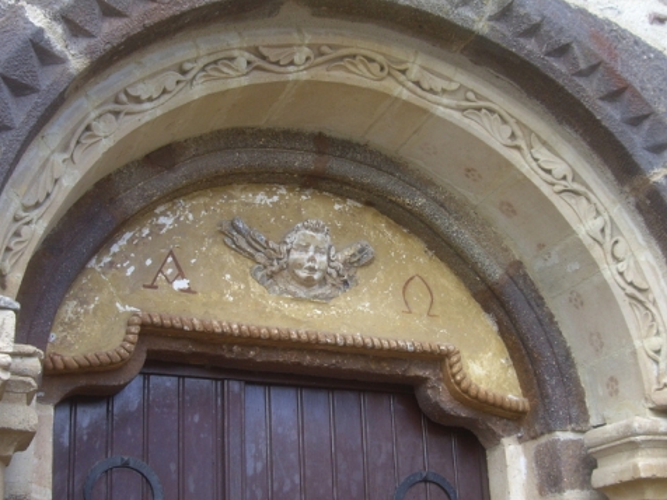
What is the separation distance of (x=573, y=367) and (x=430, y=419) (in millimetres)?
511

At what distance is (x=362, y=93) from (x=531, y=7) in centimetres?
59

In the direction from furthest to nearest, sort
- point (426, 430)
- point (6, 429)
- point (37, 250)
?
point (426, 430) > point (37, 250) > point (6, 429)

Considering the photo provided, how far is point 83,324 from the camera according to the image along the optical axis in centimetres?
341

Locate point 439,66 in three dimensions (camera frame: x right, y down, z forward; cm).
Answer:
(34, -58, 367)

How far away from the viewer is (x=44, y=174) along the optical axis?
3024 millimetres

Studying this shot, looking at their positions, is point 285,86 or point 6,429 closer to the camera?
point 6,429

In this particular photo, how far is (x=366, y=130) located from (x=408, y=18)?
482 mm

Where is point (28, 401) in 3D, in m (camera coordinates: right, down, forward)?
(-0.75, 0.37, 2.83)

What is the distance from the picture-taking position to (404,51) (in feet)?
12.0

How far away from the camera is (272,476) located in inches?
142

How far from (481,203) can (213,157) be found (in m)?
0.94

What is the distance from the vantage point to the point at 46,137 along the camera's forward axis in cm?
305

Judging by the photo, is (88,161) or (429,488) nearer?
(88,161)

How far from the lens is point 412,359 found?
3809 millimetres

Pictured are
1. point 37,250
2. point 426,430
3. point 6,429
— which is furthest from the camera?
point 426,430

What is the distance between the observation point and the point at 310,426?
373cm

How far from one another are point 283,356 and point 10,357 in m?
1.20

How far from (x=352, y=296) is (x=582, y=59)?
1.06 metres

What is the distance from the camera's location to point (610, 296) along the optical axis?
369 cm

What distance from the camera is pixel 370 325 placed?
3.82 m

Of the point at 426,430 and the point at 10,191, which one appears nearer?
the point at 10,191

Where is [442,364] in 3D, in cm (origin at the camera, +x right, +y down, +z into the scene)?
(36, 38, 383)
